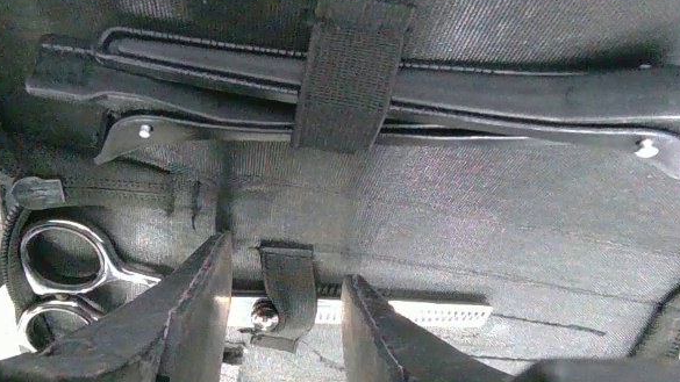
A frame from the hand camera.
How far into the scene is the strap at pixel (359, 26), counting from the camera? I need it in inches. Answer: The camera depth at the strap at pixel (359, 26) is 3.9 inches.
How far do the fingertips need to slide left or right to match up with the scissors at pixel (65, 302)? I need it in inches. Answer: Centering the tool tip on the scissors at pixel (65, 302) calls for a sideways translation of 2.7 inches left.
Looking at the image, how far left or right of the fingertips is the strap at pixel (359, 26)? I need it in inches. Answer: Taken left-right from the claw, the strap at pixel (359, 26) is located 0.6 inches right.
